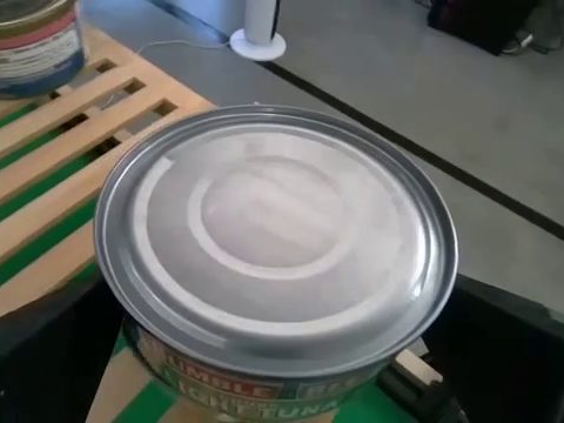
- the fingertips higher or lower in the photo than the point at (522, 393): higher
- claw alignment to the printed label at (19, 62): left: 12 centimeters, then up: 6 centimeters
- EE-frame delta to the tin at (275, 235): right: 0 centimeters, then up: 2 centimeters, then back: 1 centimeter
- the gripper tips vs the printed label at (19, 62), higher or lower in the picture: lower
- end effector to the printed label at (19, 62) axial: 11 centimeters
